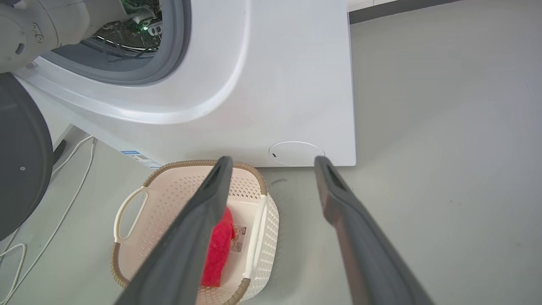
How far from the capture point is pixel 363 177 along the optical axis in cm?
45.0

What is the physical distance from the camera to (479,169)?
0.379 m

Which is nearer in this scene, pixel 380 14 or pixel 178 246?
pixel 178 246

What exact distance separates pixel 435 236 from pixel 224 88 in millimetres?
438

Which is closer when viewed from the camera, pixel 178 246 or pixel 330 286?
pixel 178 246

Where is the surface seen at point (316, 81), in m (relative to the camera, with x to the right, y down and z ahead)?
(0.060, -0.086, 0.261)

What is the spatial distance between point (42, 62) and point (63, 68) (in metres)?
0.034

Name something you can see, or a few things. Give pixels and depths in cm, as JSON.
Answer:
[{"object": "washing machine", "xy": [275, 84], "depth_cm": 27.3}, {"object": "basket", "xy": [169, 190], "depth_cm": 49.9}]

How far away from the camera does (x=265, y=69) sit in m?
0.254

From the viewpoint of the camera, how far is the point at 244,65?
0.253 metres

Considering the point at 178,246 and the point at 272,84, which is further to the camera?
the point at 272,84

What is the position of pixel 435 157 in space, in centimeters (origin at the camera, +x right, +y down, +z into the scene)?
(34.5, 1.6, 41.9)

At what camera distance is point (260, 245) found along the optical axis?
0.302 m

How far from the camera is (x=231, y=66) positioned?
11.10 inches

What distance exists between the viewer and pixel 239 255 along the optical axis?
45.1cm

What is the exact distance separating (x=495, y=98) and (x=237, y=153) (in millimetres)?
587

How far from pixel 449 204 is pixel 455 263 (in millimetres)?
100

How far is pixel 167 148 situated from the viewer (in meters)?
0.500
